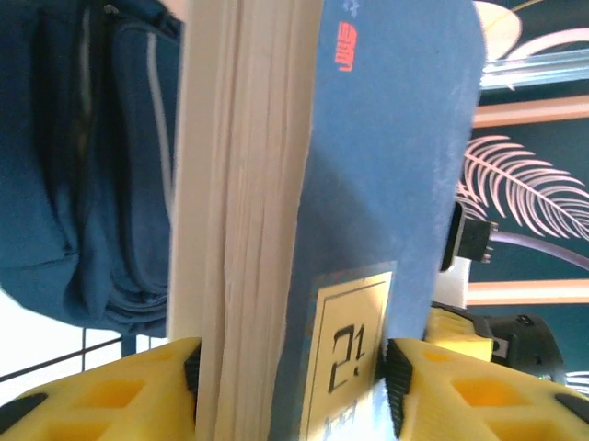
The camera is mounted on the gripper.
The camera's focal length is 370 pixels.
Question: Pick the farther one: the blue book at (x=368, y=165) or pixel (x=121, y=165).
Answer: pixel (x=121, y=165)

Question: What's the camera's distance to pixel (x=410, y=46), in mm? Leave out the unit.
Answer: 85

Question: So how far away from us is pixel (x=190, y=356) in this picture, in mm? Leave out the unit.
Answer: 79

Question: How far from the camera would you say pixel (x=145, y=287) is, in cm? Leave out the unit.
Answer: 29.5

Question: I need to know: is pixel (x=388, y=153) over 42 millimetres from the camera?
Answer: Yes

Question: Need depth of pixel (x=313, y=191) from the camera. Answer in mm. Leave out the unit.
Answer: 63

